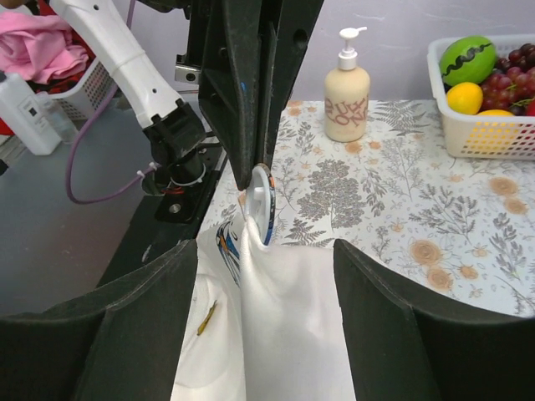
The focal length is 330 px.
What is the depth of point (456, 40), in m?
0.605
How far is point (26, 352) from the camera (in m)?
0.049
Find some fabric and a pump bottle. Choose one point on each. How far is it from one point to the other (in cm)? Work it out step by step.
Fabric: pixel (38, 50), depth ≈ 70.3 cm
Pump bottle: pixel (348, 81), depth ≈ 53.4 cm
Gap in the image plane ≈ 64.3 cm
Depth gap = 70.3 − 53.4 = 16.9 cm
Straight-line distance = √(gap in the image plane² + depth gap²) = √(64.3² + 16.9²) = 66.5 cm
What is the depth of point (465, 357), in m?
0.052
